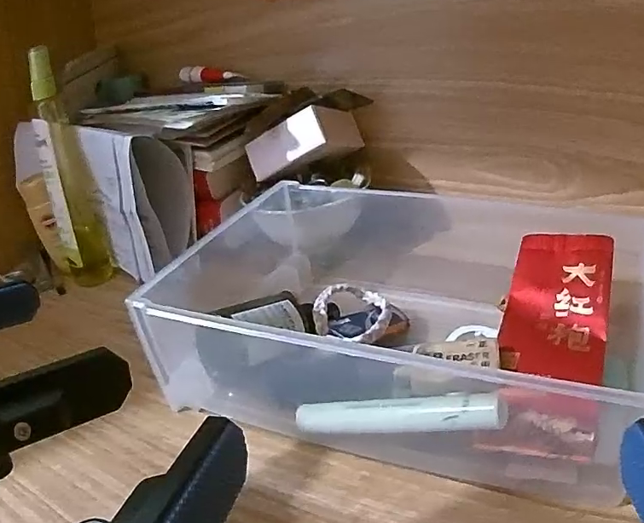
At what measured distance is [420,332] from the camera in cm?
32.9

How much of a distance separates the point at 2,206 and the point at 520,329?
20.78 inches

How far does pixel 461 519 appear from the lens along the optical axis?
0.21m

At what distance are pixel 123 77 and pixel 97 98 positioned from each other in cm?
4.1

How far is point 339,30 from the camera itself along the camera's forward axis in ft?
1.38

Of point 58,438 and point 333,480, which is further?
point 58,438

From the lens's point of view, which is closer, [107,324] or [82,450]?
[82,450]

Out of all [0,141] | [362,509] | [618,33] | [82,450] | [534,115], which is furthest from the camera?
[0,141]

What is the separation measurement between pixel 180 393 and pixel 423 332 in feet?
0.51

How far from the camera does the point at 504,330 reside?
0.814 feet

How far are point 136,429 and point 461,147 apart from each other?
1.052ft

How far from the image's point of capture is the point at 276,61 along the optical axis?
1.524 ft

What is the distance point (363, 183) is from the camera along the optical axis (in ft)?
1.38

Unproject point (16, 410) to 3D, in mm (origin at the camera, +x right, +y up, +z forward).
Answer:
(-80, -35, 114)

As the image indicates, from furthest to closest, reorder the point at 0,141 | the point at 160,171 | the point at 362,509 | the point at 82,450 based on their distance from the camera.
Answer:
the point at 0,141 → the point at 160,171 → the point at 82,450 → the point at 362,509

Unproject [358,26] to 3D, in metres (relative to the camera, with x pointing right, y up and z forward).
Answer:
(0.024, 0.196, 0.410)

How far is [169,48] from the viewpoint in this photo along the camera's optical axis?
0.52 m

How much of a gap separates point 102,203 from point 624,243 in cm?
41.3

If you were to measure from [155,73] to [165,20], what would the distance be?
62mm

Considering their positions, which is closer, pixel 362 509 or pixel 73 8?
pixel 362 509

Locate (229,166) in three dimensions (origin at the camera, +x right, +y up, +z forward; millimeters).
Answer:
(-79, 79, 432)

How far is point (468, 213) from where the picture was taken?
31.9cm

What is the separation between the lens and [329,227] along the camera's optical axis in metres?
0.38
